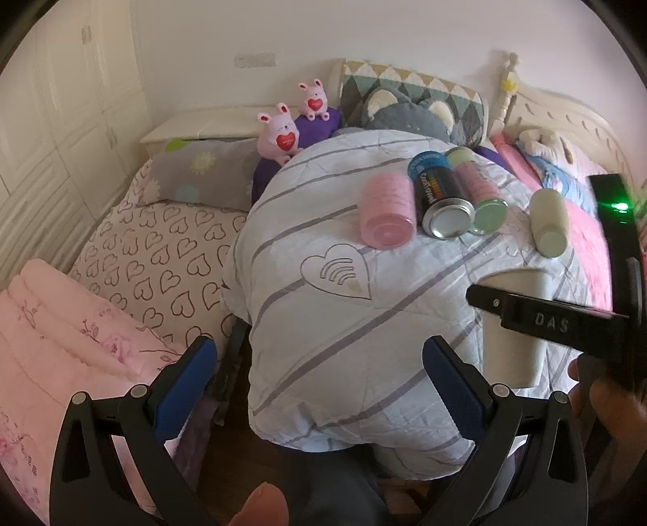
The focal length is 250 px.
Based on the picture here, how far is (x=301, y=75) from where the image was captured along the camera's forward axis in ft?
3.336

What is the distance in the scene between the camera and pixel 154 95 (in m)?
1.134

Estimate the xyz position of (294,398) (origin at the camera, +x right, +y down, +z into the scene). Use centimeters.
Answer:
(-2.1, 11.9, 20.1)

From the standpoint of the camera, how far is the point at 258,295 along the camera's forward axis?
23.5cm

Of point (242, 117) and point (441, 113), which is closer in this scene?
point (441, 113)

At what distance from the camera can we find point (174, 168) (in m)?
0.899

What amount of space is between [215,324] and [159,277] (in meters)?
0.293

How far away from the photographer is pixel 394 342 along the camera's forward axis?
192 mm

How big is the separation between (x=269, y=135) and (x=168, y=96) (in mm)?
1324

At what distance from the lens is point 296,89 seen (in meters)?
1.086

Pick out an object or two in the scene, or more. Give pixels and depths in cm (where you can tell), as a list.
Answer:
- pale bottle [548,223]
- cup [513,348]: 12.2 cm
- black can [440,202]: 23.2 cm
- green-bottomed can [483,198]: 24.3 cm
- pink can [386,211]: 21.9 cm

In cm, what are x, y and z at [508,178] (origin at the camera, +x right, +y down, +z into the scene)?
(40.3, -18.4, 38.7)

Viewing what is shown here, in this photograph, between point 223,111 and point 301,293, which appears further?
point 223,111

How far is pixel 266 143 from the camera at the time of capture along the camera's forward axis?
57.8 centimetres

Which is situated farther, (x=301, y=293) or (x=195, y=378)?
(x=301, y=293)

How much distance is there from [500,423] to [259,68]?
4.949ft

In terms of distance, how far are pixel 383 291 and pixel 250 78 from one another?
1419 mm

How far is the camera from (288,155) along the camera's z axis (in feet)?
1.993
